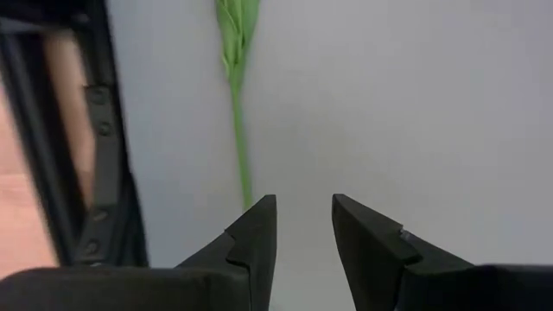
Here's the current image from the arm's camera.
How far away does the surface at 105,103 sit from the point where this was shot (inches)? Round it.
7
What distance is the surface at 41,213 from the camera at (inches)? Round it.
8
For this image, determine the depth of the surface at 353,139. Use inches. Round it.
8
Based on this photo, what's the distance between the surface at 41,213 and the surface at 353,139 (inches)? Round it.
10
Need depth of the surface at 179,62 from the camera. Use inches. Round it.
7
